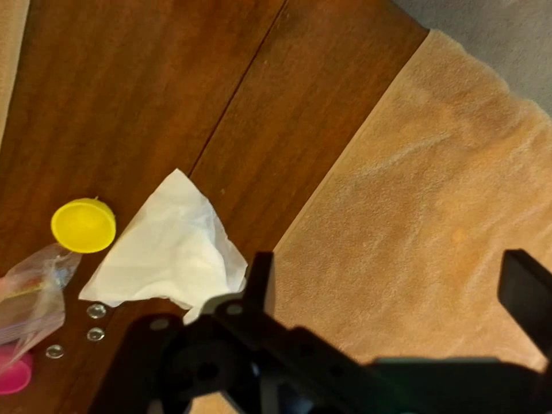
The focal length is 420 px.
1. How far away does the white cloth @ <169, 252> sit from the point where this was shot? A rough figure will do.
Approx. 50 cm.
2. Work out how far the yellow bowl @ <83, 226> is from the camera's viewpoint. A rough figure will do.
Approx. 46 cm.
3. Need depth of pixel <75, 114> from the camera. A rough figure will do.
Approx. 44 cm.
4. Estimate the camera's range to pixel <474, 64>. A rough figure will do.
Approx. 47 cm.
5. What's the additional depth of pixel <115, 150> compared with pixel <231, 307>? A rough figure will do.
Approx. 34 cm.
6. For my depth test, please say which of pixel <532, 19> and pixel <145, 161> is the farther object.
Pixel <532, 19>.
